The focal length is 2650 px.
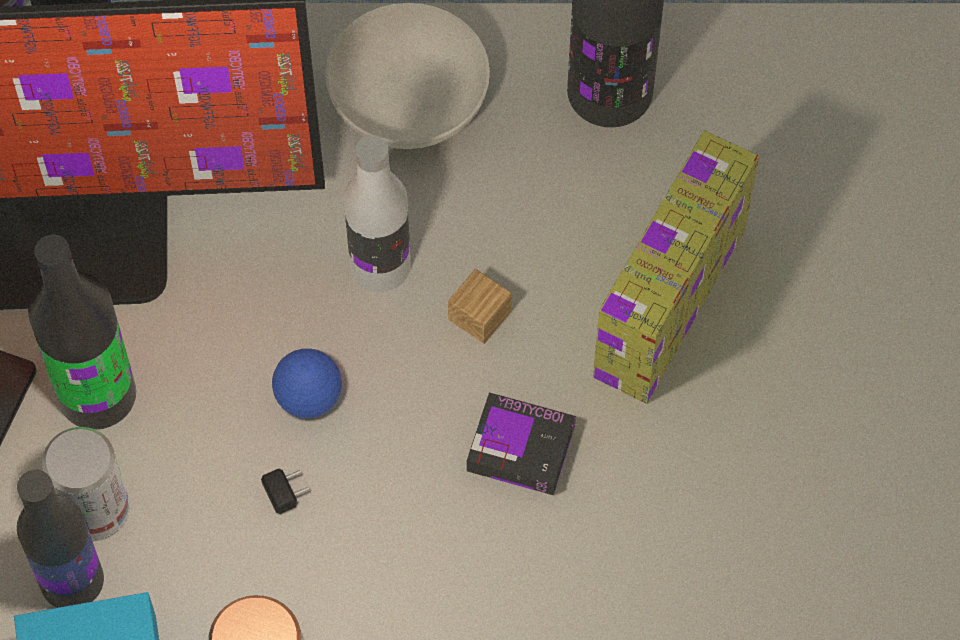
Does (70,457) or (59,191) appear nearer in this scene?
(70,457)

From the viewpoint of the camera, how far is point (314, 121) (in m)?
2.46

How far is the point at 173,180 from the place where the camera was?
2543 mm

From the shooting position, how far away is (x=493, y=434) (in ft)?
8.23

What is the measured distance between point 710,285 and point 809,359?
0.394 feet

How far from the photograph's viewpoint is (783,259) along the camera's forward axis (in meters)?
2.62

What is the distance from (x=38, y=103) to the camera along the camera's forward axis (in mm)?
2402

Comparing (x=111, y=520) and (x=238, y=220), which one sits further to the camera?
(x=238, y=220)

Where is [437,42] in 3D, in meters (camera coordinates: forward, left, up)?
(2.709, 0.043, 0.284)

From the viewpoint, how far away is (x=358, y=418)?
254.6 cm

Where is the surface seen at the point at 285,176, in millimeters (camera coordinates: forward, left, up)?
(2546, 187, 138)

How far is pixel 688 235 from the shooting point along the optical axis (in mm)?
2462

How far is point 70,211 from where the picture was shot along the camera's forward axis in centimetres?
260.9

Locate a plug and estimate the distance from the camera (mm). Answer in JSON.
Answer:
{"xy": [281, 490], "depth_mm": 2494}

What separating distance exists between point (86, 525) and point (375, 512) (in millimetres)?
286

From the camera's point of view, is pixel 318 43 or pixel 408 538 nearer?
pixel 408 538

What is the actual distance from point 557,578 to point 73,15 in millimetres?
686

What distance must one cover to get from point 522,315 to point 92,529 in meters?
0.47

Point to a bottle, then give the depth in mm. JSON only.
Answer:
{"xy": [377, 220], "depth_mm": 2476}
